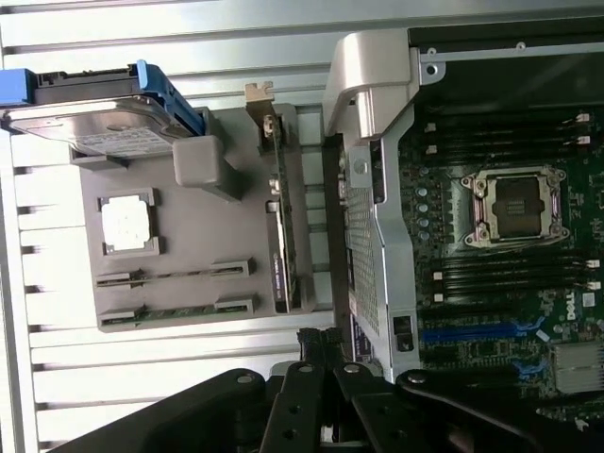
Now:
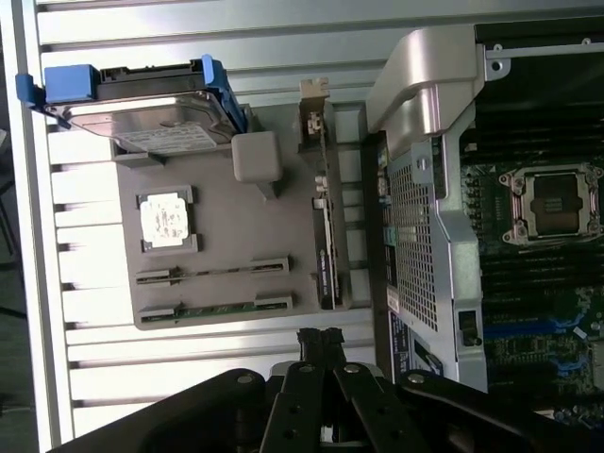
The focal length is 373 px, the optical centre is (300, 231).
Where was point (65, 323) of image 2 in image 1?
[29, 325]
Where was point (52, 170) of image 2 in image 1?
[16, 172]
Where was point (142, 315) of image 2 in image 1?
[102, 318]
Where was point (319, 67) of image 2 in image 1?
[283, 69]
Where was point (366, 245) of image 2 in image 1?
[328, 248]
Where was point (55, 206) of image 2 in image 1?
[18, 208]
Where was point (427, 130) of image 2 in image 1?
[363, 134]
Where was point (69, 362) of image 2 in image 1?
[33, 365]
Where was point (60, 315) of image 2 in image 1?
[24, 318]
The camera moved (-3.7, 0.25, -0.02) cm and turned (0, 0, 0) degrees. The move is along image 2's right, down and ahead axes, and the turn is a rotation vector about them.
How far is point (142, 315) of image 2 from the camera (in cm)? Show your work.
Match in image 1: (102, 318)
Lens distortion: small
Corrected for the turn = (102, 318) rotated by (0, 0, 0) degrees = (102, 318)
Shift in x = 102 − 142 = -40 px
Pixels from centre = 102 − 300 = -198 px
Depth = (focal length × move right − pixels from centre × move ahead) ÷ shift = (373 × (-3.7) − (-198) × (-0.02)) ÷ (-40) = (-1380.1 − 3.96) ÷ (-40) = -1384.06 ÷ (-40) = 34.6 cm
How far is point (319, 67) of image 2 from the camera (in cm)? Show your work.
Match in image 1: (283, 69)
Lens distortion: small
Corrected for the turn = (283, 69) rotated by (0, 0, 0) degrees = (283, 69)
Shift in x = 283 − 319 = -36 px
Pixels from centre = 283 − 300 = -17 px
Depth = (focal length × move right − pixels from centre × move ahead) ÷ shift = (373 × (-3.7) − (-17) × (-0.02)) ÷ (-36) = (-1380.1 − 0.34) ÷ (-36) = -1380.44 ÷ (-36) = 38.3 cm
